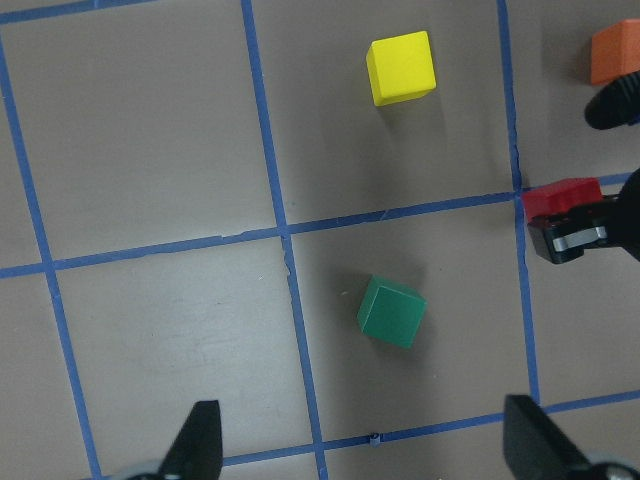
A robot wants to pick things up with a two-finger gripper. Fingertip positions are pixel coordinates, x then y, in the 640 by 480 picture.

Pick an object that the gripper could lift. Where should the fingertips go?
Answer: [[350, 293], [425, 323]]

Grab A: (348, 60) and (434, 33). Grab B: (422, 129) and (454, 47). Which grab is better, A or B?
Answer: A

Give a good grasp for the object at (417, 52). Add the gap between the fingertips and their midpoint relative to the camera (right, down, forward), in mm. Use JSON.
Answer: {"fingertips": [[359, 80], [435, 65]], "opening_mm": 73, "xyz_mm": [69, -157, 436]}

